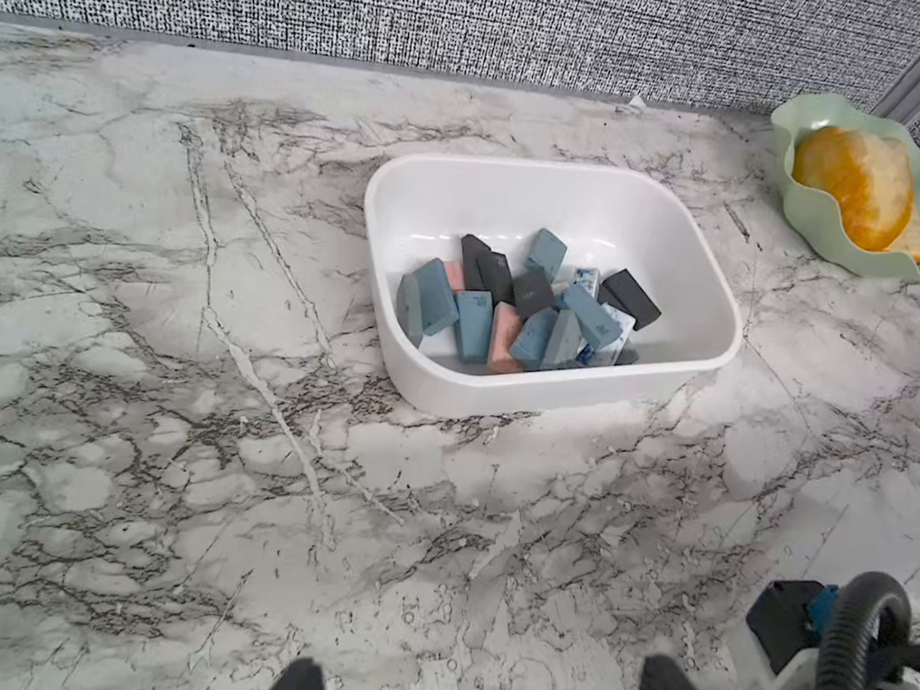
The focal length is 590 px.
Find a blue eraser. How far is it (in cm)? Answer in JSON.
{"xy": [432, 276], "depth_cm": 38.4}
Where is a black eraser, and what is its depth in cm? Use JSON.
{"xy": [622, 290], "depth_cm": 44.7}
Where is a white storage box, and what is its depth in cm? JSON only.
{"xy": [622, 220], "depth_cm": 45.9}
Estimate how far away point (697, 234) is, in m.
0.424
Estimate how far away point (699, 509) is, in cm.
38.5
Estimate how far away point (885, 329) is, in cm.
54.0
